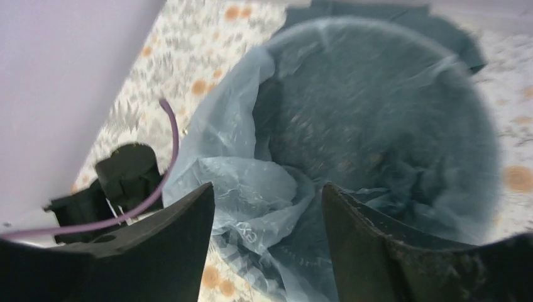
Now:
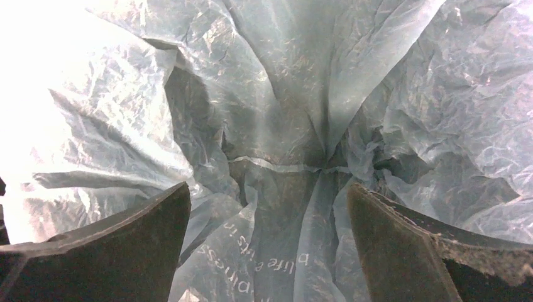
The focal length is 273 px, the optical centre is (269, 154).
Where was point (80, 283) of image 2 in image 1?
on the gripper
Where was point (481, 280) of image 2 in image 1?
on the gripper
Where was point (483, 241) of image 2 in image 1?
on the gripper
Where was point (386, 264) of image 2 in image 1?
on the gripper
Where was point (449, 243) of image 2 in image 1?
on the gripper
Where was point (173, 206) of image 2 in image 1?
on the gripper
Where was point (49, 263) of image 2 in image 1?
on the gripper
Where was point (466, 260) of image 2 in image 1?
on the gripper
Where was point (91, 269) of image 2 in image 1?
on the gripper
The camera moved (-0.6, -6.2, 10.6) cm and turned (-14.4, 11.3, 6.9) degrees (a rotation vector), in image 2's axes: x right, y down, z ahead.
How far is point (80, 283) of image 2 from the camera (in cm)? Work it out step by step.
Same point in image 1: it moves with the camera, so can't triangulate
Depth ≈ 6.4 cm
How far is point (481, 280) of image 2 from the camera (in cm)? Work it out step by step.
Same point in image 1: it moves with the camera, so can't triangulate
Depth ≈ 5.5 cm
